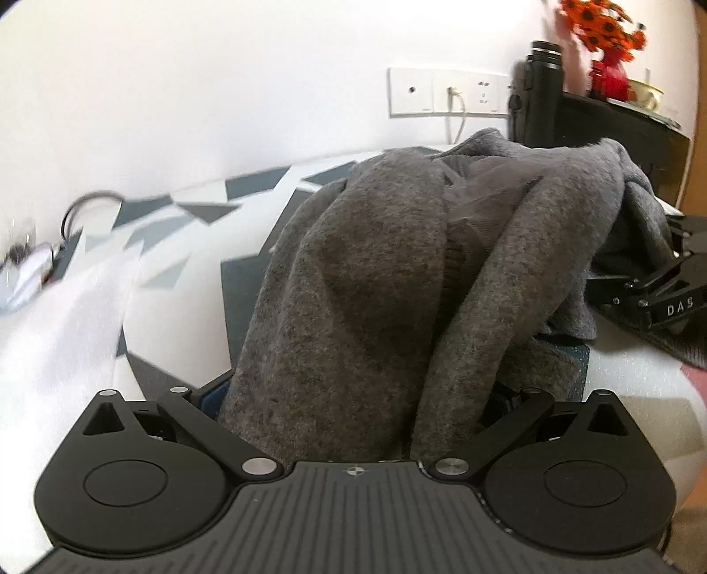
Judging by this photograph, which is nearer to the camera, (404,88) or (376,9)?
(376,9)

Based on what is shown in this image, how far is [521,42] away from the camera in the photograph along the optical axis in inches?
20.07

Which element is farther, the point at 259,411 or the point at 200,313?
the point at 200,313

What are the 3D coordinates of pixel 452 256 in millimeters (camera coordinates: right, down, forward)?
(42, -14, 138)

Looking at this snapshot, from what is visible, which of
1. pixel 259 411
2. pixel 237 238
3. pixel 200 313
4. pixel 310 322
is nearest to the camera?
pixel 259 411

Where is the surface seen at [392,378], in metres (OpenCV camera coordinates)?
(0.015, 0.037, 0.132)

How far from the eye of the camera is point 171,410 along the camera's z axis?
0.08m

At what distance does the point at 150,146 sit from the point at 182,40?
18.6 cm

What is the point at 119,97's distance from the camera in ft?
1.16

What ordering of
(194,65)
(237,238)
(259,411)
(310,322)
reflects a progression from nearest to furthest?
1. (259,411)
2. (310,322)
3. (237,238)
4. (194,65)

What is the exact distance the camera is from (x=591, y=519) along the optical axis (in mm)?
36

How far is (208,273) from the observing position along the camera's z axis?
0.870 feet

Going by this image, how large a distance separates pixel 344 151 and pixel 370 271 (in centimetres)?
48.0

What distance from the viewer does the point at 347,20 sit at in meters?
0.41

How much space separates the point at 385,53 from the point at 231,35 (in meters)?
0.27

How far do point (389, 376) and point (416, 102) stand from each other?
568 millimetres

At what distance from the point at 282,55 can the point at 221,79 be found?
0.10 m

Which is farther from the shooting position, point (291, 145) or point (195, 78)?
point (291, 145)

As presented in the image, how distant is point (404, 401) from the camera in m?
0.13

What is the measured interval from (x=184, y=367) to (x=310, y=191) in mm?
282

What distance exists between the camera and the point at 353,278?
13.5 cm

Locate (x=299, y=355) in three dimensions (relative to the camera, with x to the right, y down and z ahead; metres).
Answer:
(-0.021, 0.025, 0.123)

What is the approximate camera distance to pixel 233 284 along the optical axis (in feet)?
0.82
